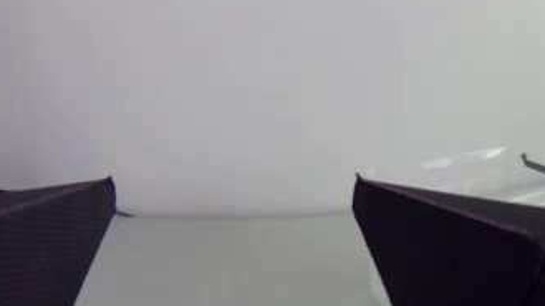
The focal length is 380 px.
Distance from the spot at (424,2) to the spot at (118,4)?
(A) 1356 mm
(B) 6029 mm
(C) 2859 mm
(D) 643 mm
(D) 643 mm
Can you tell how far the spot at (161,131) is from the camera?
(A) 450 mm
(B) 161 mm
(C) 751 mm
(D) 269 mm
(C) 751 mm
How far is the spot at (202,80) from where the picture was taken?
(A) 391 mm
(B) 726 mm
(B) 726 mm
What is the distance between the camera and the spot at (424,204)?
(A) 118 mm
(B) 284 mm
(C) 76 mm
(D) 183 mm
(C) 76 mm
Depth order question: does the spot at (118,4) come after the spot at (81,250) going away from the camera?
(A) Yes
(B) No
(A) Yes
